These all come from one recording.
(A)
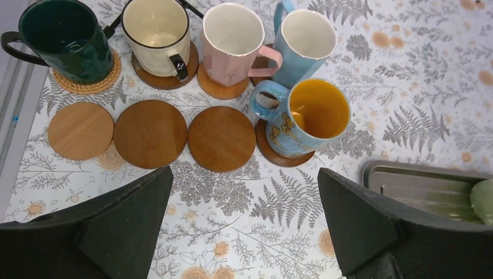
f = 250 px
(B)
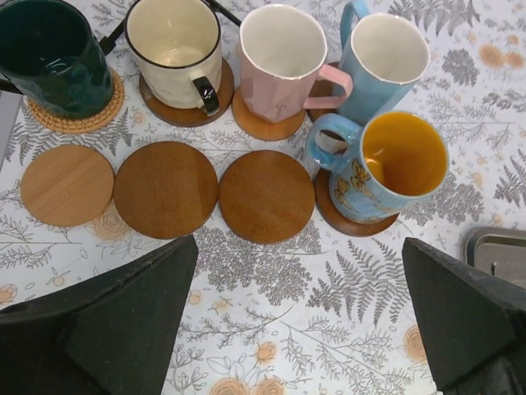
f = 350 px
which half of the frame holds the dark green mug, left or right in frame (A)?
left

